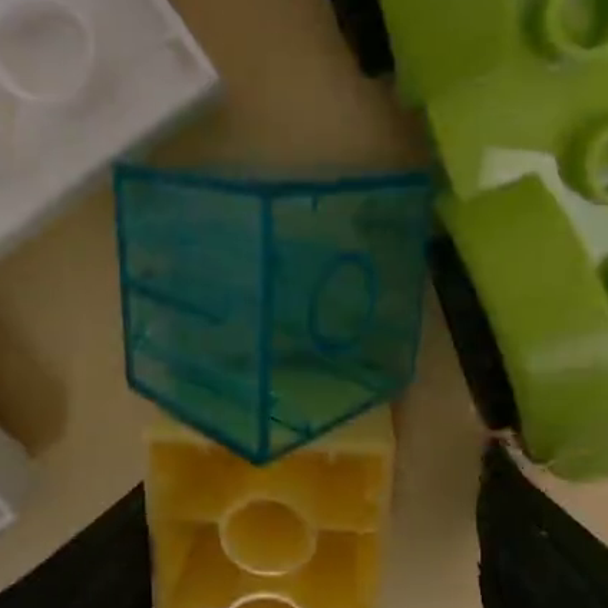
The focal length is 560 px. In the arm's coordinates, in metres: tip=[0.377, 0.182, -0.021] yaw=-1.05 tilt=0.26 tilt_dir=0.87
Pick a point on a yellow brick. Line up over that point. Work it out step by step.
Yellow brick: at (270, 542)
Spot straight below the gripper: (330, 494)
Gap right in the image ≈ -0.006 m
Gap up in the image ≈ 0.006 m, ignoring height (the point only appears below the landing spot because of the viewpoint)
Image right, in the arm's axes = (cos(yaw), sin(yaw)) = (cos(-1.05), sin(-1.05)) = (0.498, -0.867)
Image up, in the arm's axes = (-sin(yaw), cos(yaw)) = (0.867, 0.498)
Move = gap right × image right + gap up × image up = -0.006 × (0.498, -0.867) + 0.006 × (0.867, 0.498) = (0.002, 0.008) m
New position = tip + move = (0.377, 0.182) + (0.002, 0.008) = (0.379, 0.190) m
Distance to move = √(0.002² + 0.008²) = 0.008 m
Lined up before moving (within 0.02 m)? 0.008 < 0.02, so yes
